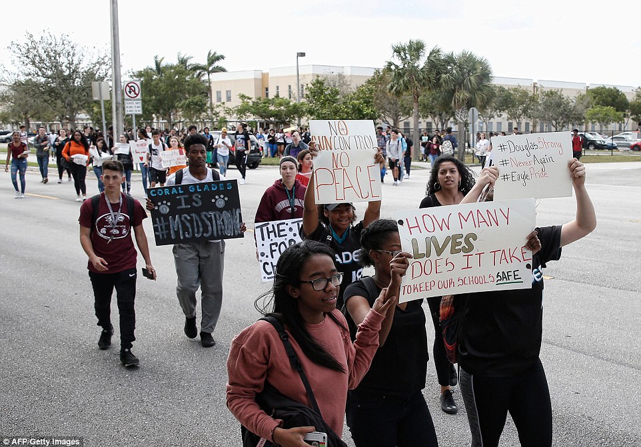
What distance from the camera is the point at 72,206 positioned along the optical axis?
16516 mm

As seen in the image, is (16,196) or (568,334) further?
(16,196)

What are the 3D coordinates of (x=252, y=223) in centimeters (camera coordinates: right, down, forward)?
(-132, 0, 1297)

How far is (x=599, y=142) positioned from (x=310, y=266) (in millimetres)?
50289

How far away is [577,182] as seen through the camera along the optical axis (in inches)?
149

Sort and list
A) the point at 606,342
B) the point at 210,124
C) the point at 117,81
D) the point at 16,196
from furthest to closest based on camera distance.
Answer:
1. the point at 210,124
2. the point at 117,81
3. the point at 16,196
4. the point at 606,342

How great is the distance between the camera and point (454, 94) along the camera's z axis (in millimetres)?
38469

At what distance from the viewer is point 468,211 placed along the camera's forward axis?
334 cm

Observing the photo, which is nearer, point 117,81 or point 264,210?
point 264,210

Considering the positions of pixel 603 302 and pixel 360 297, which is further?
pixel 603 302

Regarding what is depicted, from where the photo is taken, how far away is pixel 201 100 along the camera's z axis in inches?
2484

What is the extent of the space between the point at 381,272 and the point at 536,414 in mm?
1014

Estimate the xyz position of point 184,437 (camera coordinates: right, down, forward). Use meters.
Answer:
(-0.92, 1.44, 4.48)

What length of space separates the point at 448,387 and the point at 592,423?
991 mm

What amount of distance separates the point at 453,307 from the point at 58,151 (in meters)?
23.4

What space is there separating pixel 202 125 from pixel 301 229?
61.2 meters

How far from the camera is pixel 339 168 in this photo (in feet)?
17.1

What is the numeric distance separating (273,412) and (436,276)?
45.5 inches

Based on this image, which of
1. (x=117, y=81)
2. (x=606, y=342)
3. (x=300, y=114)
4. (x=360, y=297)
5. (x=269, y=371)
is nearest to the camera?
(x=269, y=371)

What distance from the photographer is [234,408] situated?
2564 mm

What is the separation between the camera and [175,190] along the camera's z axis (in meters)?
6.26

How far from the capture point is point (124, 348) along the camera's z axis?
5766 mm

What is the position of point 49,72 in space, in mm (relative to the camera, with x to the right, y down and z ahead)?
(-18620, -10398, 45594)
